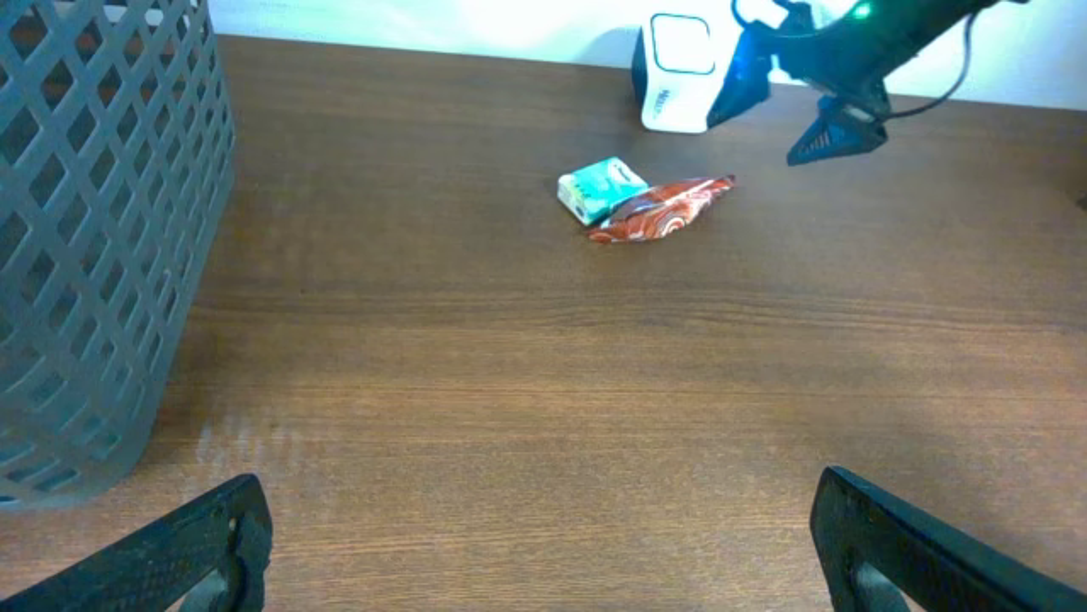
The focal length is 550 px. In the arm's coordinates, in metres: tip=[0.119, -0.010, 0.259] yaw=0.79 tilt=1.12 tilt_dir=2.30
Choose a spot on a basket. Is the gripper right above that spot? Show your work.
Basket: at (114, 102)
Where the gripper would land: below the image
Gap right in the image ≈ -0.210 m
Gap up in the image ≈ 0.218 m
Image right, in the arm's axes = (cos(yaw), sin(yaw)) = (cos(0.79), sin(0.79)) = (0.704, 0.710)
Image up, in the arm's axes = (-sin(yaw), cos(yaw)) = (-0.710, 0.704)
Move = gap right × image right + gap up × image up = -0.210 × (0.704, 0.710) + 0.218 × (-0.710, 0.704) = (-0.303, 0.004) m
Target = tip + move = (0.119, -0.010) + (-0.303, 0.004) = (-0.184, -0.006) m
Distance to move = √((-0.303)² + 0.004²) = 0.303 m
Lined up (within 0.02 m)? 0.303 ≥ 0.02, so no
